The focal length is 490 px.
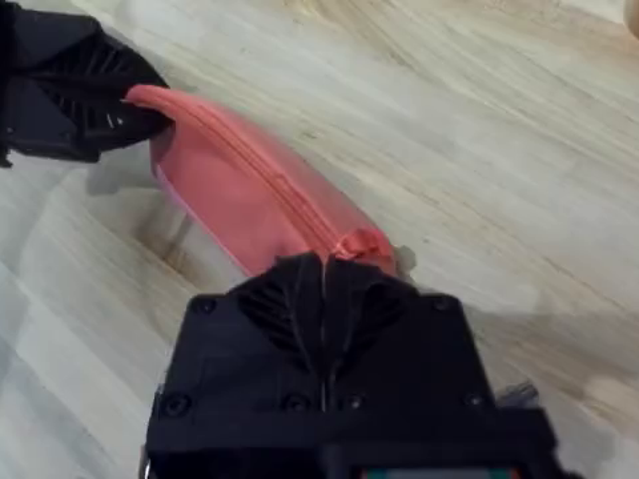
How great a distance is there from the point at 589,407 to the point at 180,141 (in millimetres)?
305

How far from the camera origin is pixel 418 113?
35.4cm

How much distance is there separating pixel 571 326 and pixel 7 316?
1.440 feet

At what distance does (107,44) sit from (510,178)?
0.923 feet

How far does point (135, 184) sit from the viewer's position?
410 mm

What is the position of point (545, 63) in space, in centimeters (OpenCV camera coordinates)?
(15.7, -12.3, 33.6)

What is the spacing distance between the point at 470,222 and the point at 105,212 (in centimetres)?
29.5

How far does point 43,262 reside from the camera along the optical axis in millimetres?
420

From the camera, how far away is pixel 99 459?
14.50 inches

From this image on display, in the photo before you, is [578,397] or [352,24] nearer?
[578,397]

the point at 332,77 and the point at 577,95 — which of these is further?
the point at 332,77

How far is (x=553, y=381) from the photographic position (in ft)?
0.972

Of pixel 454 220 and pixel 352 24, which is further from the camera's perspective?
pixel 352 24

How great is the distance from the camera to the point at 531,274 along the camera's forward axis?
31.2cm

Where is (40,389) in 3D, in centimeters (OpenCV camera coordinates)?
(-22.5, 12.1, 39.5)

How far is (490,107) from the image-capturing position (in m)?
0.341

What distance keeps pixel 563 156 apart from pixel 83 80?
31.6 centimetres

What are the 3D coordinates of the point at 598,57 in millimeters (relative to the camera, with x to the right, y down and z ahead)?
(189, -123, 327)

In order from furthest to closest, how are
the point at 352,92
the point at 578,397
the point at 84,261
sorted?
the point at 84,261
the point at 352,92
the point at 578,397

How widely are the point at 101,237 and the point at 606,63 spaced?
0.402 m

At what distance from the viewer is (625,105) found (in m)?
0.316

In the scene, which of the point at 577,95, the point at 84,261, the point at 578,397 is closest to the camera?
the point at 578,397

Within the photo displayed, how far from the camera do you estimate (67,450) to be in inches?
14.86
